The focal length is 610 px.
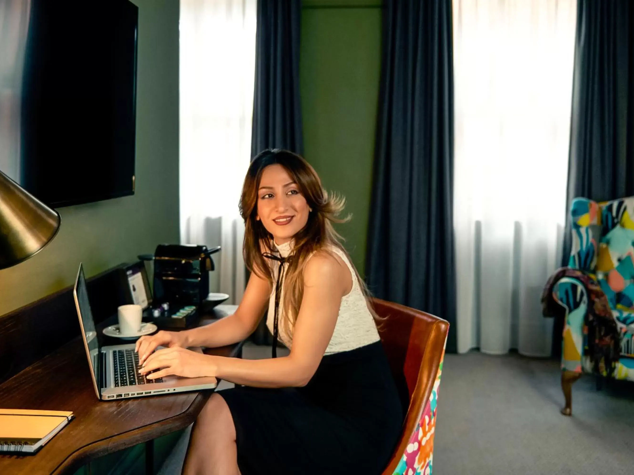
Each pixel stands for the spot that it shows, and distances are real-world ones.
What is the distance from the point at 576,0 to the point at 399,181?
150 centimetres

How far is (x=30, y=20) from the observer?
1.55 m

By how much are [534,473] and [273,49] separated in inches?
107

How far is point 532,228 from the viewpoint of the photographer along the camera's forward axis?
149 inches

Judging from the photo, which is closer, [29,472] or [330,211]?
[29,472]

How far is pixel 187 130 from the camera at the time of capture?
153 inches

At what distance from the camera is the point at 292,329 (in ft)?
5.40

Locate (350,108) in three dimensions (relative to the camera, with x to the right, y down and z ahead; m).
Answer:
(0.22, -0.83, 3.91)

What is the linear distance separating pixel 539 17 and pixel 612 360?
2090 mm

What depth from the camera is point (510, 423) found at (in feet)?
9.26

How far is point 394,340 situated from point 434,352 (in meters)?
0.21

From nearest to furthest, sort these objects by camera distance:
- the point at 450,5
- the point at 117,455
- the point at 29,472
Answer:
the point at 29,472 → the point at 117,455 → the point at 450,5

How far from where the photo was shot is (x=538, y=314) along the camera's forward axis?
382cm

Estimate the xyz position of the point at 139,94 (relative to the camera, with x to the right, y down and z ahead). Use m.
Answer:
(-0.72, -0.58, 2.50)

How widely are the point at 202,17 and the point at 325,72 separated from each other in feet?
2.72

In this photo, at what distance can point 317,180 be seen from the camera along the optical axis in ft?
5.59

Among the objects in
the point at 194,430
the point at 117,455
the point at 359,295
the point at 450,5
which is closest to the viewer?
the point at 194,430

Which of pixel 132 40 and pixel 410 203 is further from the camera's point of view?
pixel 410 203

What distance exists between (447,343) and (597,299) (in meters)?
1.23

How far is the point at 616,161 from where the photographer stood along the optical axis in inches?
143

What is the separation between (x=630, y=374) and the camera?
2777 mm

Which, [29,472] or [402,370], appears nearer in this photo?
[29,472]

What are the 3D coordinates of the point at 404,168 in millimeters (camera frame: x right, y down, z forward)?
(547, -429, 3780)
